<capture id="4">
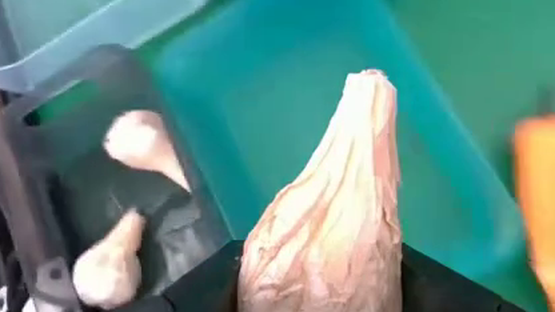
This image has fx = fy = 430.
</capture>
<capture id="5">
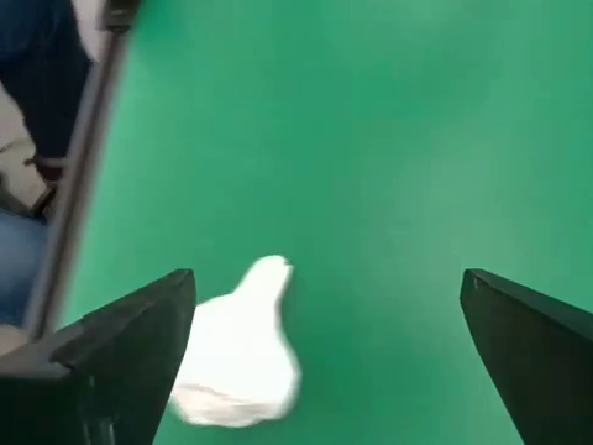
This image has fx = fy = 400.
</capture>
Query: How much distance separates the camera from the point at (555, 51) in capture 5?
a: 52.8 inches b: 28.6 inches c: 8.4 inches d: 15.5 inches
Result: c
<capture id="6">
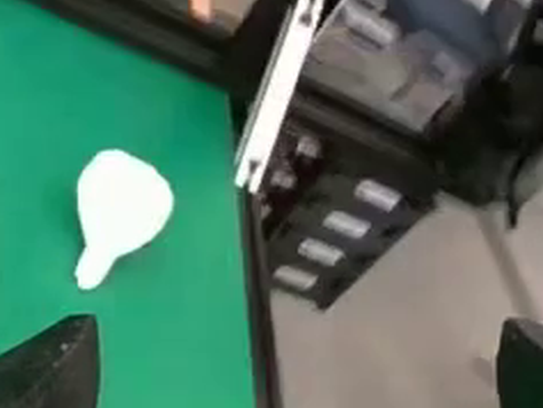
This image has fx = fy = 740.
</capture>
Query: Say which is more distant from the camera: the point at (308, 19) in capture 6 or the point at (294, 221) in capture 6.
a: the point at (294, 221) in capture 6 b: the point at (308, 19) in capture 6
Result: a
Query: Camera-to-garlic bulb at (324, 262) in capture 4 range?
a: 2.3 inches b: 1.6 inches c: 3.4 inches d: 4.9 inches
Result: c
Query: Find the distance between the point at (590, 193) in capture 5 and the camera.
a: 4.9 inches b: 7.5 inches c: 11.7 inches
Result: b
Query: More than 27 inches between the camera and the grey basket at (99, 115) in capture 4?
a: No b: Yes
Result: a
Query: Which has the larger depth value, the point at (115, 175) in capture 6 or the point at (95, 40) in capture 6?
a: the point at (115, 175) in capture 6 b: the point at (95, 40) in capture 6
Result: b
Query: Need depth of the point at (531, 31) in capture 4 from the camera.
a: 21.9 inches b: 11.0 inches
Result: b
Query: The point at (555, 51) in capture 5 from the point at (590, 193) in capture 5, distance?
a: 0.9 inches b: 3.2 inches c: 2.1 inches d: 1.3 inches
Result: b
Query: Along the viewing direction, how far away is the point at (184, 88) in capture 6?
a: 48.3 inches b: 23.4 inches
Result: b
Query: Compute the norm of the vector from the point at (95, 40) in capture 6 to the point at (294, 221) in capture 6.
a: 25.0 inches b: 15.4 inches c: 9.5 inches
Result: c
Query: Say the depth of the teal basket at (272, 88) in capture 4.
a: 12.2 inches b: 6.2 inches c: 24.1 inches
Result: a
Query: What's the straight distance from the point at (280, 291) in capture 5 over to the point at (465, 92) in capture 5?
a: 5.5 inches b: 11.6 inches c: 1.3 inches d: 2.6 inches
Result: a
